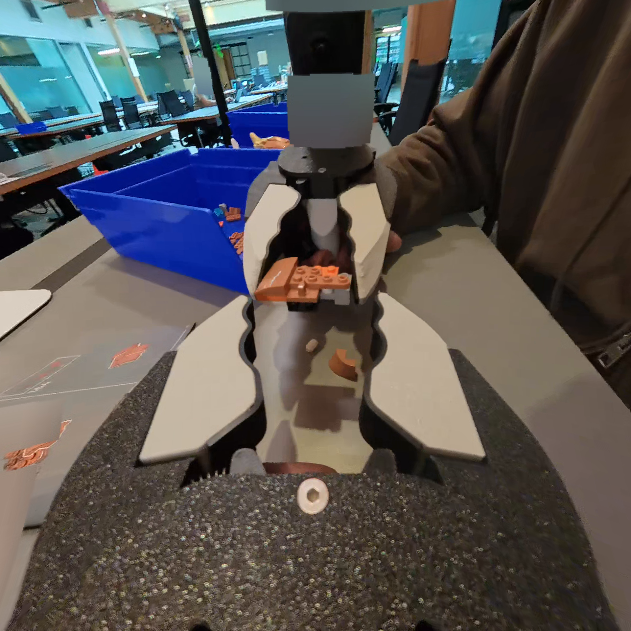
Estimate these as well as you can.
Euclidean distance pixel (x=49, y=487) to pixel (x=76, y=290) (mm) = 298
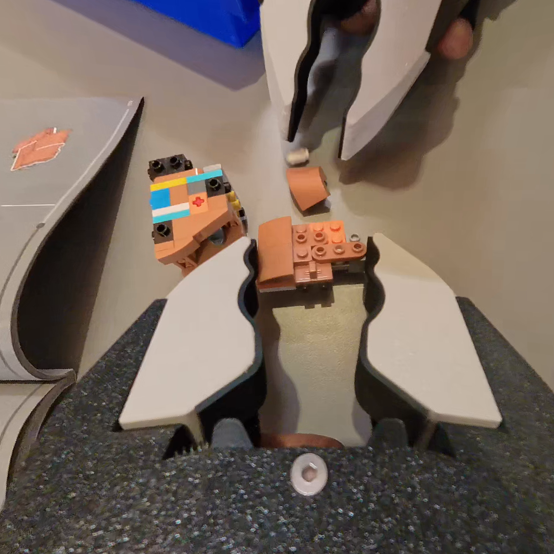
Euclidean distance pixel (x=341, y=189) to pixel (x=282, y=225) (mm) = 47
